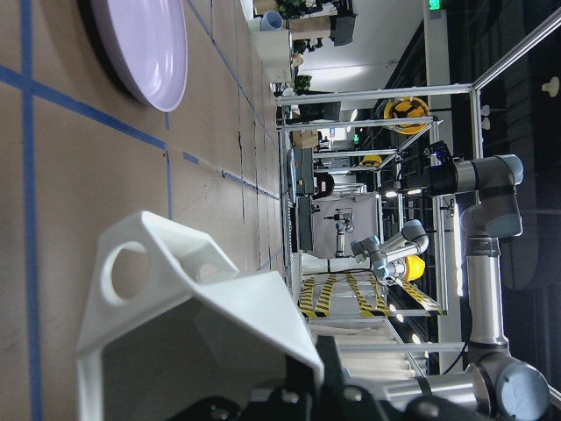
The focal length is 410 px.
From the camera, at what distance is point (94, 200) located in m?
0.326

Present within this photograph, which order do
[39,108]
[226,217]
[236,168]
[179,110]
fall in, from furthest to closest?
1. [236,168]
2. [226,217]
3. [179,110]
4. [39,108]

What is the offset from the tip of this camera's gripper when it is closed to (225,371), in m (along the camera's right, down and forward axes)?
(-0.040, 0.018, 0.031)

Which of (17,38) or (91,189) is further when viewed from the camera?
(91,189)

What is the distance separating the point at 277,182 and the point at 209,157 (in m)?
1.166

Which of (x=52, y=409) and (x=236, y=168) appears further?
(x=236, y=168)

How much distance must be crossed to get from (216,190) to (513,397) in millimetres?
759

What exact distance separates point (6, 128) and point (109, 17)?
0.129 meters

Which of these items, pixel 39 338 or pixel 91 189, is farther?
pixel 91 189

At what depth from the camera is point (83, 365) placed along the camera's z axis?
125 millimetres

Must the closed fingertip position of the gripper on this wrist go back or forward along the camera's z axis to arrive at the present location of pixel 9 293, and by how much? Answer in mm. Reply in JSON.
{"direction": "forward", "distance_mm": 72}

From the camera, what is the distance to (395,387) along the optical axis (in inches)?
36.03

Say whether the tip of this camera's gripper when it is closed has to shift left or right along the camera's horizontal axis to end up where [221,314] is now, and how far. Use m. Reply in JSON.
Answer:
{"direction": "left", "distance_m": 0.032}

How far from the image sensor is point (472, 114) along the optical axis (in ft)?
5.870

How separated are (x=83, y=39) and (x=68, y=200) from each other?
0.129m

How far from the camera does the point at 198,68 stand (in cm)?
64.2

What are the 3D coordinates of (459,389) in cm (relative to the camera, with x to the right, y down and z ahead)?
(38.7, 39.7, 89.2)

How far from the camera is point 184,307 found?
18.5cm

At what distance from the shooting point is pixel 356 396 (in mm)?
112

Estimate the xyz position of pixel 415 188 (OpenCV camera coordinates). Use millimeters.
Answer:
(308, -51, 955)

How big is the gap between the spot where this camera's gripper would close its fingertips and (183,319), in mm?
65

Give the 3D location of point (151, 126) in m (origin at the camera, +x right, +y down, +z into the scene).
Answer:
(-0.146, -0.092, 0.446)

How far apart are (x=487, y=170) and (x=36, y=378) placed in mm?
963

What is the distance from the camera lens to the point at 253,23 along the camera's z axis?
4.285ft

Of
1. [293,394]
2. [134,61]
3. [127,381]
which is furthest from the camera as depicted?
[134,61]

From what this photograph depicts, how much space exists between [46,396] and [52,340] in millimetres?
34

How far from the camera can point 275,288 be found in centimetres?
17.6
